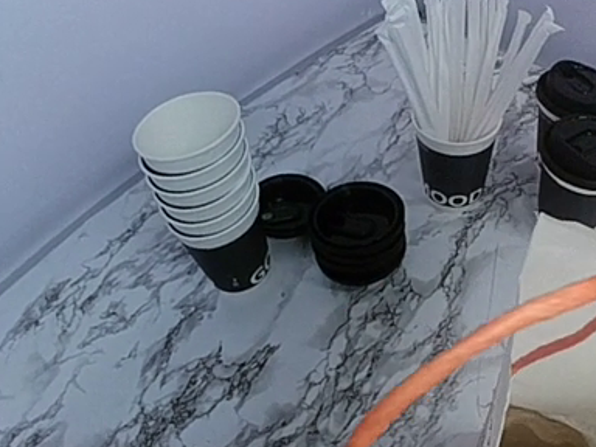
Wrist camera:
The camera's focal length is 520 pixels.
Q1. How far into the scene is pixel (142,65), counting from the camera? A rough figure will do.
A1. Relative to the camera, pixel (142,65) sits at a depth of 63 centimetres.

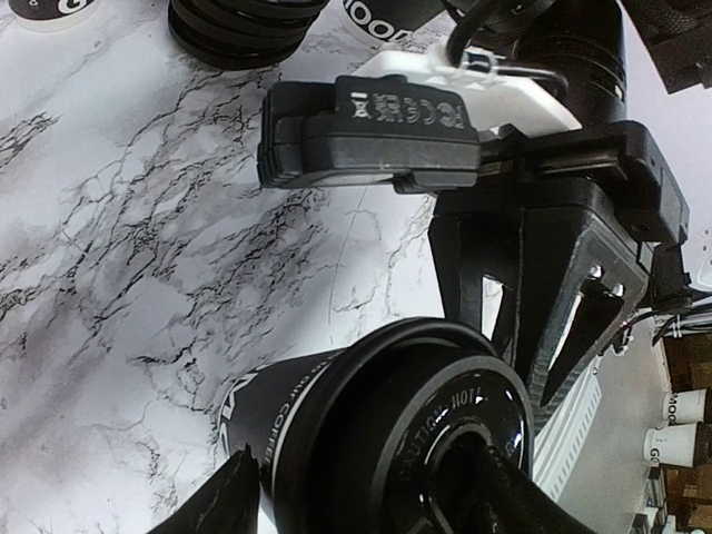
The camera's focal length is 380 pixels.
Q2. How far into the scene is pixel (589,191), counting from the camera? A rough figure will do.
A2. Relative to the camera, pixel (589,191) sits at a depth of 9 centimetres.

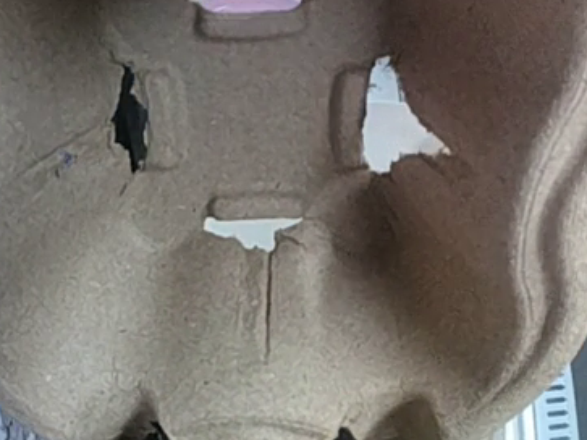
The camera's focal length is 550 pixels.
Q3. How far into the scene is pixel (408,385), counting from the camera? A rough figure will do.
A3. Relative to the camera, pixel (408,385) sits at a depth of 9 centimetres.

